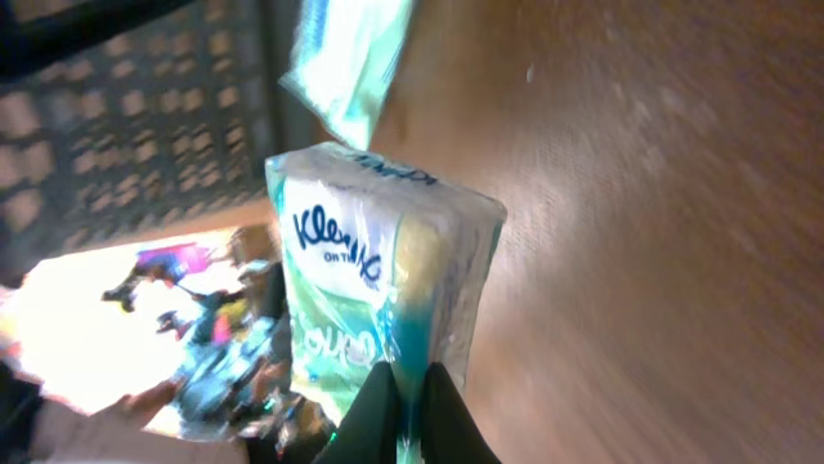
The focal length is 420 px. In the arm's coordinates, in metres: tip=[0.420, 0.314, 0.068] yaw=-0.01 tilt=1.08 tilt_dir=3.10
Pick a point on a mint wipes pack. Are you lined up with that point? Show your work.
Mint wipes pack: at (390, 232)
Spot straight below the gripper: (624, 301)
Gap right in the image ≈ -0.003 m
Gap up in the image ≈ 0.036 m
Image right, in the arm's axes = (cos(yaw), sin(yaw)) = (cos(-0.01), sin(-0.01)) = (1.000, -0.010)
Image up, in the arm's axes = (-sin(yaw), cos(yaw)) = (0.010, 1.000)
Move = gap right * image right + gap up * image up = -0.003 * (1.000, -0.010) + 0.036 * (0.010, 1.000) = (-0.003, 0.036) m
New position = tip + move = (0.420, 0.314) + (-0.003, 0.036) = (0.417, 0.350) m
Distance to move = sqrt((-0.003)^2 + 0.036^2) = 0.036 m
Lined up (within 0.02 m)? 0.036 >= 0.02, so no
